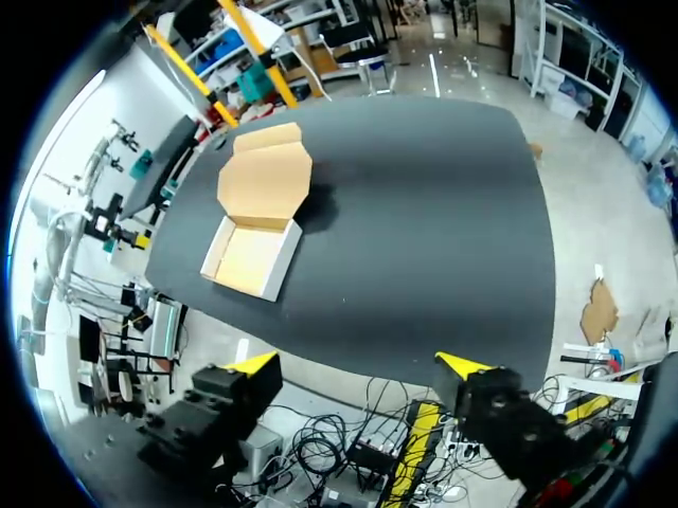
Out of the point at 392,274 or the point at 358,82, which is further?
the point at 358,82

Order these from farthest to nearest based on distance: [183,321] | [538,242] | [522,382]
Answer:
1. [183,321]
2. [538,242]
3. [522,382]

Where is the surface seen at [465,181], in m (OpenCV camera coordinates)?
(0.208, -0.169, 0.354)

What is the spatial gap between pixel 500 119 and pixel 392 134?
317 millimetres

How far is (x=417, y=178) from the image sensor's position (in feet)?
1.25

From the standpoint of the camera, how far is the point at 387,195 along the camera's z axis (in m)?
0.38

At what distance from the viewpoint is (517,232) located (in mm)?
301

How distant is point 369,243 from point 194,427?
0.34m

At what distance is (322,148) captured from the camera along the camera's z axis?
1.560 feet

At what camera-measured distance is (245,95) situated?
184.3 centimetres

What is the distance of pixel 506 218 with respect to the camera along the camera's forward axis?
1.028 feet

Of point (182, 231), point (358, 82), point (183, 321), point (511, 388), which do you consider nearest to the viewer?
point (511, 388)

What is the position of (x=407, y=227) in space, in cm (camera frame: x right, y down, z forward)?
(8.7, -7.3, 35.5)

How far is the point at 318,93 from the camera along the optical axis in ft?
6.25

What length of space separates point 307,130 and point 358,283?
47.3cm

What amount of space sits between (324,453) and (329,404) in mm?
270

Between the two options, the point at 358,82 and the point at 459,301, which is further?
the point at 358,82

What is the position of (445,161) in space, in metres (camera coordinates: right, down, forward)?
(0.182, -0.221, 0.379)

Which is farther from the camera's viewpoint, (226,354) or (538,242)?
(226,354)

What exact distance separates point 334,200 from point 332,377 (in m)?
0.89

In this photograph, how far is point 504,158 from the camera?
1.147 feet

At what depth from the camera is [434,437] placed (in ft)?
2.56

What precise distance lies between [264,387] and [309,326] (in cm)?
25.8
